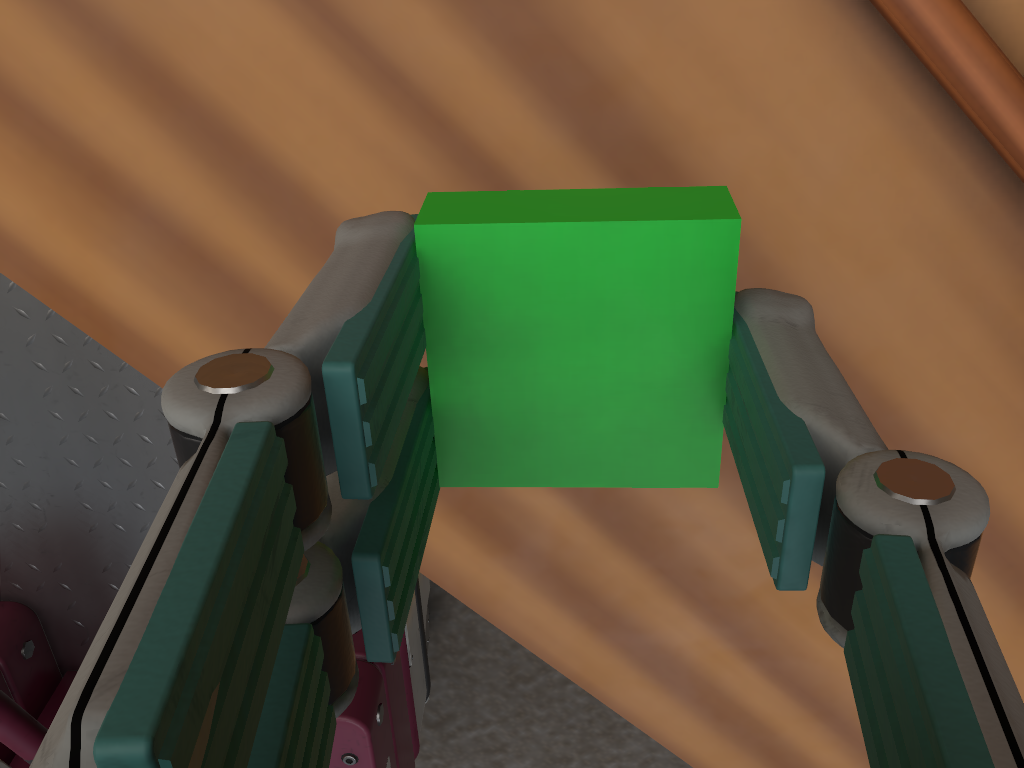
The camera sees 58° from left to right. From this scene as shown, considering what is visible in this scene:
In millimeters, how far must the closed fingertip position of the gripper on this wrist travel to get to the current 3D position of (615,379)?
8

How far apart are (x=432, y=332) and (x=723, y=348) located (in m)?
0.042

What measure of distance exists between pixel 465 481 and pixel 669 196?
5.4 centimetres

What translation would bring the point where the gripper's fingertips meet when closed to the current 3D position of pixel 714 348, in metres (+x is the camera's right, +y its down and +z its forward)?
(0.020, -0.007, 0.001)

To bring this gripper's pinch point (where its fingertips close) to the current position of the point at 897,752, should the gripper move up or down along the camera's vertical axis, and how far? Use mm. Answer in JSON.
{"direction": "down", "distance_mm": 29}

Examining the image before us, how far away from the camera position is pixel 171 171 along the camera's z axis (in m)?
0.250

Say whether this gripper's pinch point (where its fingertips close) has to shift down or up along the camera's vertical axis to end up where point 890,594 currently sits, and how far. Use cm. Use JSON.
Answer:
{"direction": "down", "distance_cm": 1.7}

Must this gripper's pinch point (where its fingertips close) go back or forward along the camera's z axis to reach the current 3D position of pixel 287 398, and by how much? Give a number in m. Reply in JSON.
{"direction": "back", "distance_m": 0.041}

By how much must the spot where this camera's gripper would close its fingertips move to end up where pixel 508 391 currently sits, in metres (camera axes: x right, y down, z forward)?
(-0.010, -0.001, 0.006)

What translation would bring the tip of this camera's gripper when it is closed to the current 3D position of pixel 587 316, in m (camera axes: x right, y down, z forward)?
(0.002, -0.012, -0.001)

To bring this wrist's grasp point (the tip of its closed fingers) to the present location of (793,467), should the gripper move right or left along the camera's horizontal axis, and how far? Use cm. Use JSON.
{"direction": "right", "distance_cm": 2.2}

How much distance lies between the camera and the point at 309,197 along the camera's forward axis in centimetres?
25.2

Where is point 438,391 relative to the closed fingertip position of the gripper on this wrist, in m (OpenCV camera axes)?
(-0.020, -0.001, 0.007)

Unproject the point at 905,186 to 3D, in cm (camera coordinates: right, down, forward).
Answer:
(10.3, -5.2, 24.2)

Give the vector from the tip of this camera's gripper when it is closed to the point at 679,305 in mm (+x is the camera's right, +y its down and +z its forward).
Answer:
(14, -13, -2)

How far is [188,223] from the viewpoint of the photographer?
0.845 ft

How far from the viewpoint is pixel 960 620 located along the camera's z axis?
8.0 cm

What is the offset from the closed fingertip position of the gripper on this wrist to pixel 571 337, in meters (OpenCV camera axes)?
(-0.001, -0.009, 0.001)

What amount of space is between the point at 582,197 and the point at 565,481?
4.4cm

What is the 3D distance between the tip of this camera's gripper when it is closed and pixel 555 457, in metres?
0.015
